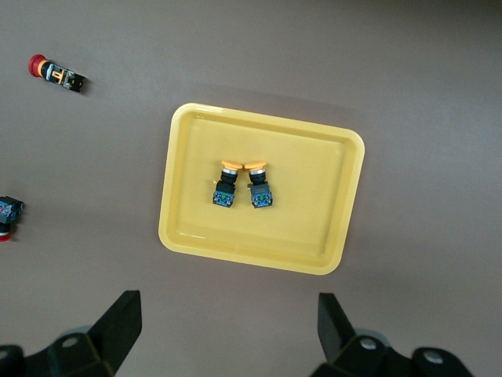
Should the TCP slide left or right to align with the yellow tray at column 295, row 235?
right
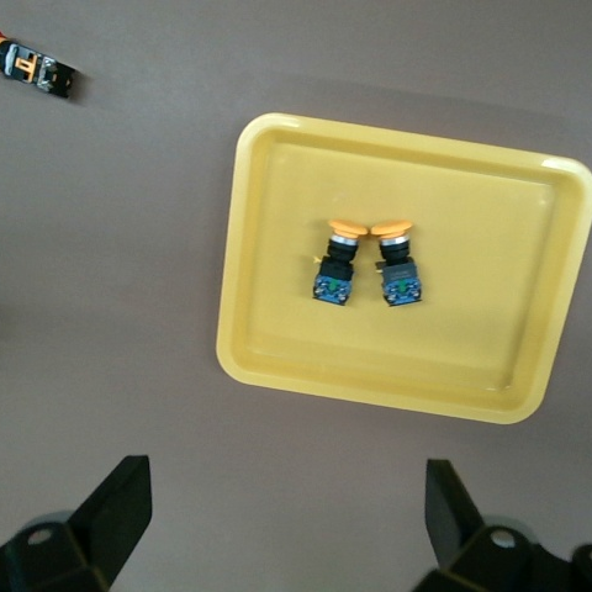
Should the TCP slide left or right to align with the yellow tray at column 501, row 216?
right
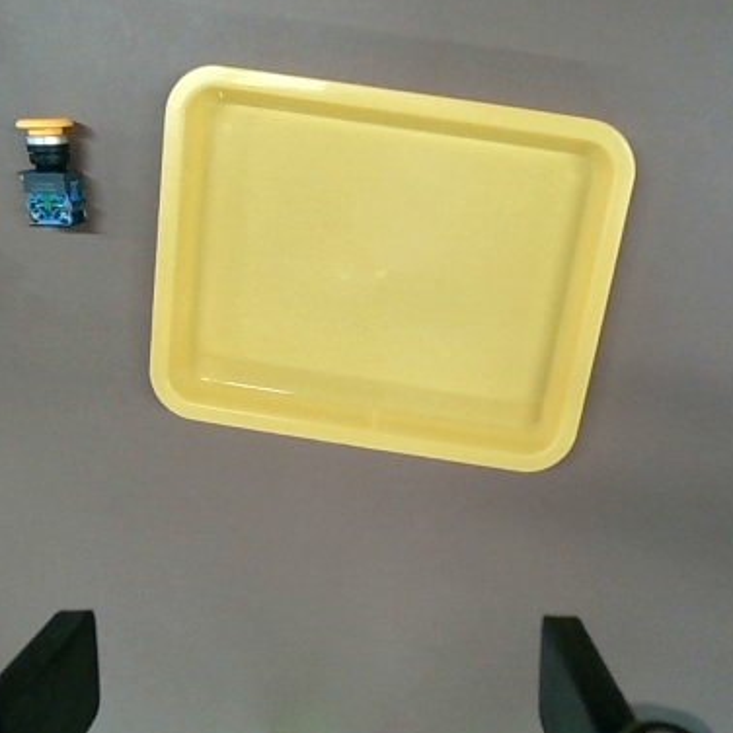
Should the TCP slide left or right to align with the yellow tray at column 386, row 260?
right
